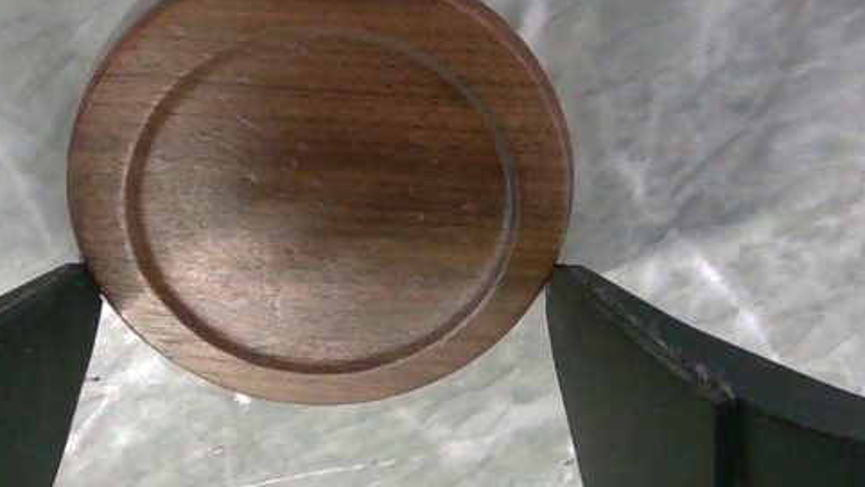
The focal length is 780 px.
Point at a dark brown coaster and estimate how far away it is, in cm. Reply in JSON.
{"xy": [318, 157], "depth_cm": 12.8}
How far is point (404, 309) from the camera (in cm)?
13.9
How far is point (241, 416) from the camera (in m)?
0.169
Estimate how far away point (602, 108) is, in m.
0.138
